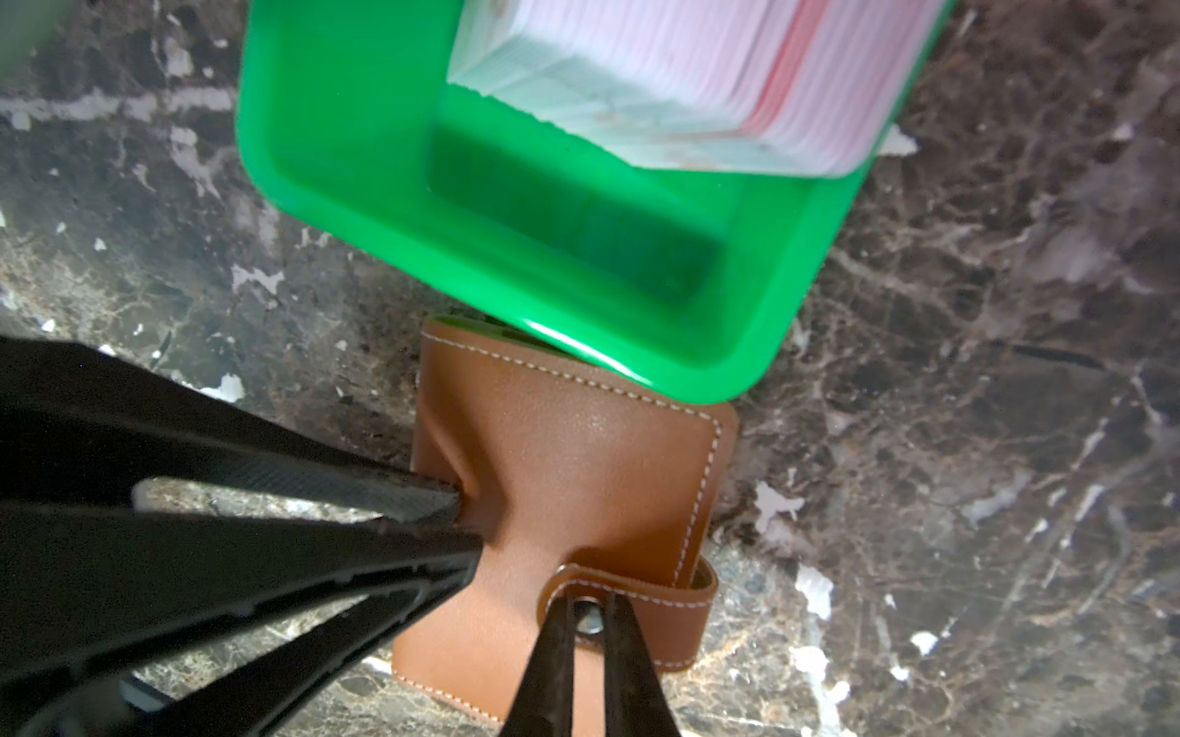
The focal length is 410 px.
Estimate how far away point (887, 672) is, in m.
0.108
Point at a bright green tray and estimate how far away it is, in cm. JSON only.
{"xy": [657, 269], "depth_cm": 9.9}
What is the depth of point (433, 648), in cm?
11.9
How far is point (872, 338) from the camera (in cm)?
9.3
